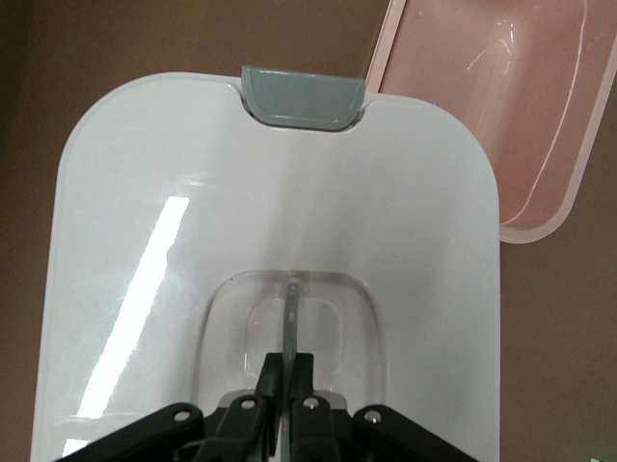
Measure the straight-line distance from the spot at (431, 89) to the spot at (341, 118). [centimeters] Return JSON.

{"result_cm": 34.4}

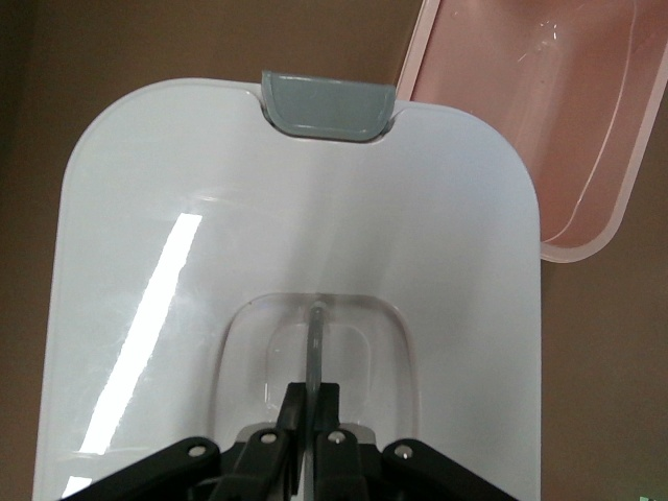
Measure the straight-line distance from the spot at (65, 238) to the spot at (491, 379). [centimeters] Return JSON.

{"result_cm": 20.0}

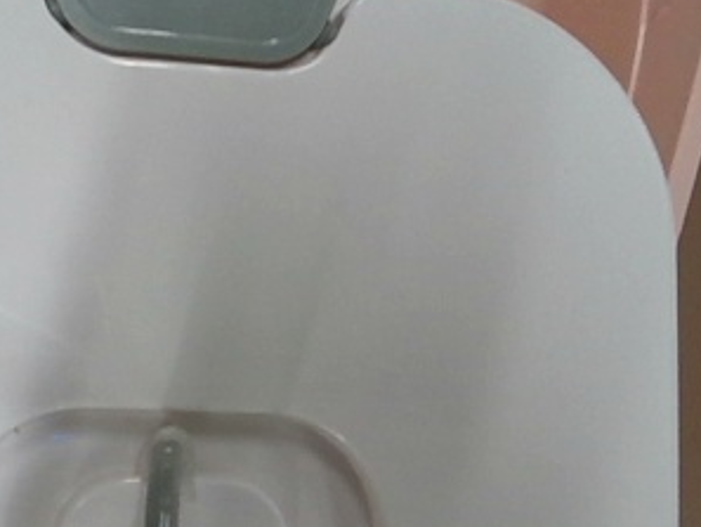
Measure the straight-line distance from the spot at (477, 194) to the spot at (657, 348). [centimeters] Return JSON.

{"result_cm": 5.2}

